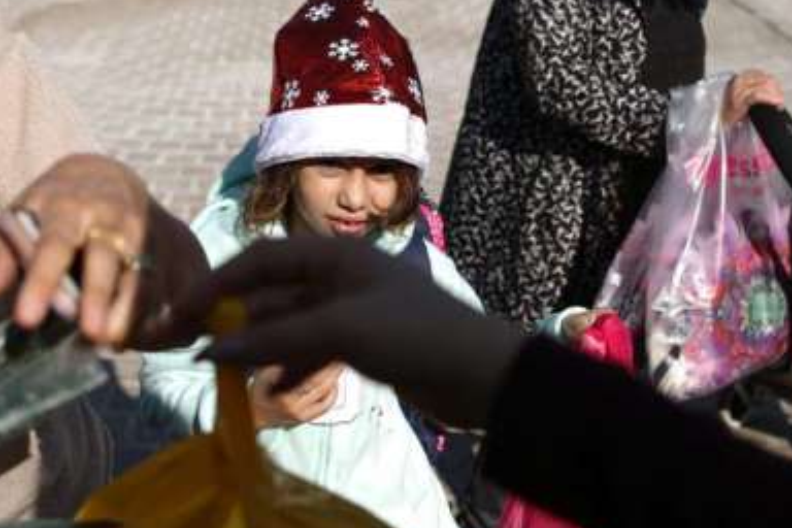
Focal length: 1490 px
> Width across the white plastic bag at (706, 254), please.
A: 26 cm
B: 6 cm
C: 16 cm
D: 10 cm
A
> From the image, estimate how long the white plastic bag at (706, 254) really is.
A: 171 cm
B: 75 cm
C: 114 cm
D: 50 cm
D
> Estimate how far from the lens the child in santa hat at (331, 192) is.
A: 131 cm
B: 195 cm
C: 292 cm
B
